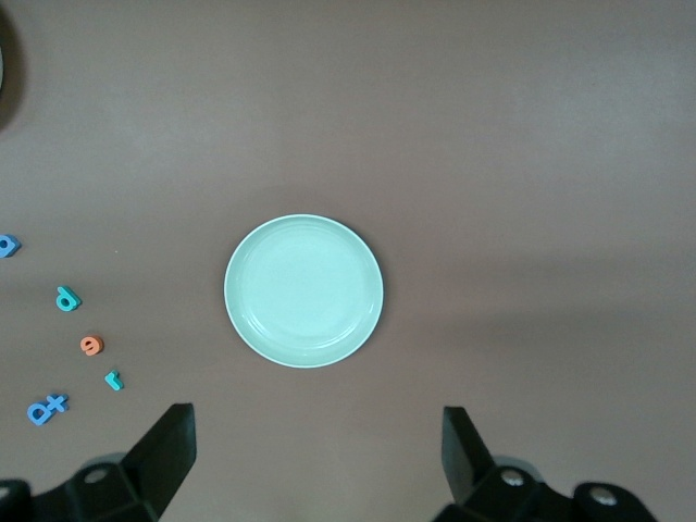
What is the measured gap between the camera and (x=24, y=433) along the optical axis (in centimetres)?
60.5

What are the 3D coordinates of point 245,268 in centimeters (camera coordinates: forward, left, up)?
(53.5, 13.4, -0.7)

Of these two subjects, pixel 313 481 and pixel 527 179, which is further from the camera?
pixel 313 481

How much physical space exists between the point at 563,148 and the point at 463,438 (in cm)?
48.2

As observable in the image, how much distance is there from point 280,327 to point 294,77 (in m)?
0.31

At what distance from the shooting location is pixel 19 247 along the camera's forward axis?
0.55m

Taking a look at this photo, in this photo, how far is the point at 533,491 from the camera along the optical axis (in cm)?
10.0

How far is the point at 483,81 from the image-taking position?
49.3 cm

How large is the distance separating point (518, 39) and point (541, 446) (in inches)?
20.84

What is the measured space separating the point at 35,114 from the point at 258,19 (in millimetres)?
302

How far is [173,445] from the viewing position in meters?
0.13

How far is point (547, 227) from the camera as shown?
1.719 feet

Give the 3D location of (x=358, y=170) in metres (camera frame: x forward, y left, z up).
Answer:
(0.518, -0.009, 0.114)

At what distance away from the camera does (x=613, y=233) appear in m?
0.52

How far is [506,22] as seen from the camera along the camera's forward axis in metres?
0.48

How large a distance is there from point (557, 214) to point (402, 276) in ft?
0.68

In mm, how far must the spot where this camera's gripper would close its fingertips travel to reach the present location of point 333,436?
465

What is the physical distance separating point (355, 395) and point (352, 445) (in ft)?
0.26

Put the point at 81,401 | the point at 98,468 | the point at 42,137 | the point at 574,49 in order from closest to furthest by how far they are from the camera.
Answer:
the point at 98,468 < the point at 574,49 < the point at 42,137 < the point at 81,401

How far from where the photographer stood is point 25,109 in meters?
0.52

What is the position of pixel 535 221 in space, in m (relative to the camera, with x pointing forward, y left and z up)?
(0.523, -0.231, 0.052)

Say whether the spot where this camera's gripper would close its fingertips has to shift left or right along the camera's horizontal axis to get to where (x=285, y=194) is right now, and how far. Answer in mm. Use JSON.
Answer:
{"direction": "left", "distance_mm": 71}

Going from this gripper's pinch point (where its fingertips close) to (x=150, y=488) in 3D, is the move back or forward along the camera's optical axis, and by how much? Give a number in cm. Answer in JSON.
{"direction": "back", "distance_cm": 4.7}

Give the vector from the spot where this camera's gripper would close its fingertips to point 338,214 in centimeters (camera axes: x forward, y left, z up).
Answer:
(36.5, 0.4, 12.0)

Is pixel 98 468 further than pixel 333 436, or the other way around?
pixel 333 436

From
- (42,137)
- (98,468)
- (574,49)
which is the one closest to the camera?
(98,468)

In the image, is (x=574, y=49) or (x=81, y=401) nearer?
(x=574, y=49)
